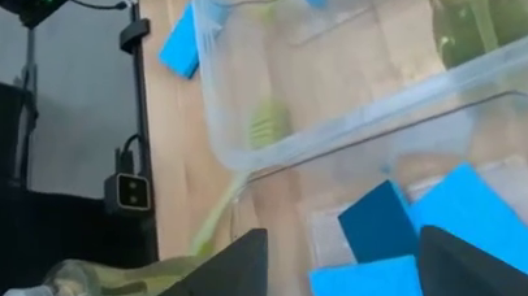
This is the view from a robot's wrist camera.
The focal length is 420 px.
With respect to the fingers, the blue rectangular sponge at <461, 207> is located on the right.
Pointing the fingers straight at the bottle at <91, 292> calls for a shift of 6 inches to the left and 4 inches down.
The blue rectangular sponge at <461, 207> lies at roughly 13 inches from the camera.
Along where the gripper points, the separation between its tips and the bottle at <91, 292> is 5 inches.
